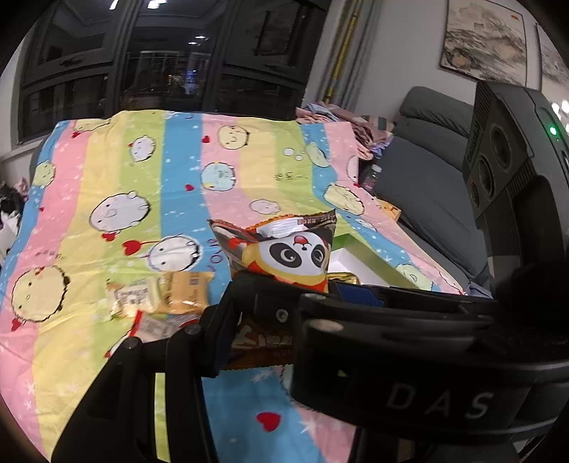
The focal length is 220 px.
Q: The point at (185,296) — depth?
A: 25.3 centimeters
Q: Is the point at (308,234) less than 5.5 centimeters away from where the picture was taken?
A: No
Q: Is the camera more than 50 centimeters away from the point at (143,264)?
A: No
